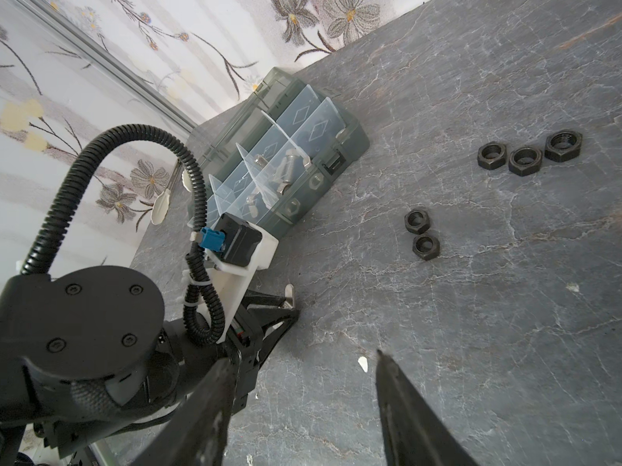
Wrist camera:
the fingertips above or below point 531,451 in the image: above
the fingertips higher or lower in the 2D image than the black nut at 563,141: lower
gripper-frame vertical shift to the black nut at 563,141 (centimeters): up: 4.7
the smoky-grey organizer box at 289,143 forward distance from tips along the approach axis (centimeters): 30.7
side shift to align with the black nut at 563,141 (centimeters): right: 21.5
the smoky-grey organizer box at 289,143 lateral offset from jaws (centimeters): left: 1.4
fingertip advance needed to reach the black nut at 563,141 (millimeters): 156
